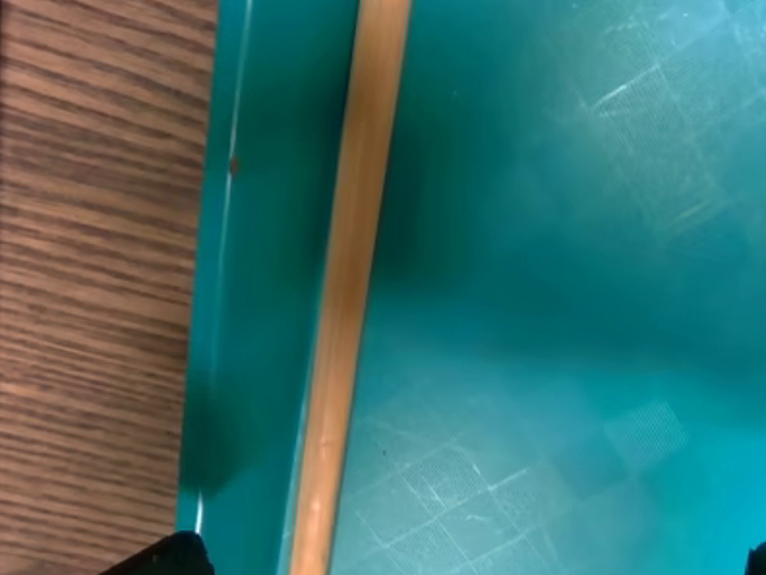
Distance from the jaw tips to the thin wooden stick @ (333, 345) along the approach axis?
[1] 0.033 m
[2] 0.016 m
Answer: [1]
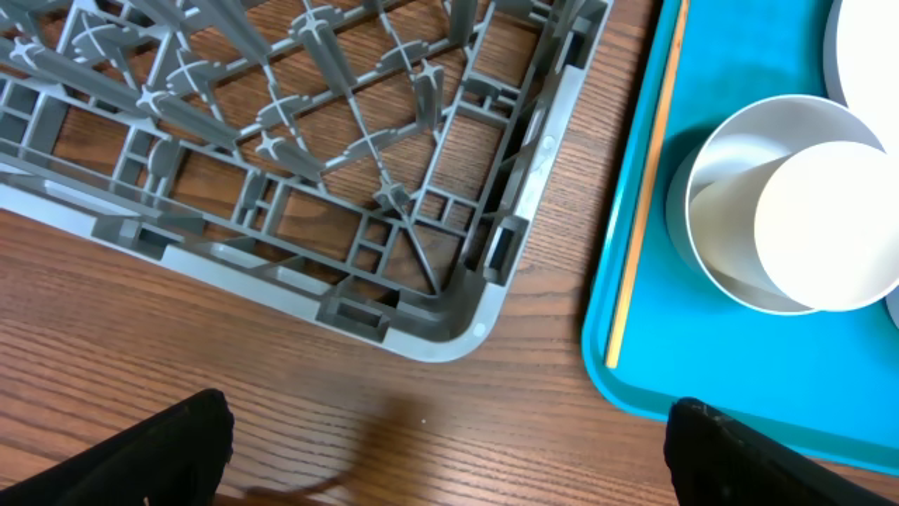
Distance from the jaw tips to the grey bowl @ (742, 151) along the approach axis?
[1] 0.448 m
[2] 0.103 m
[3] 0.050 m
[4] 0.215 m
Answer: [4]
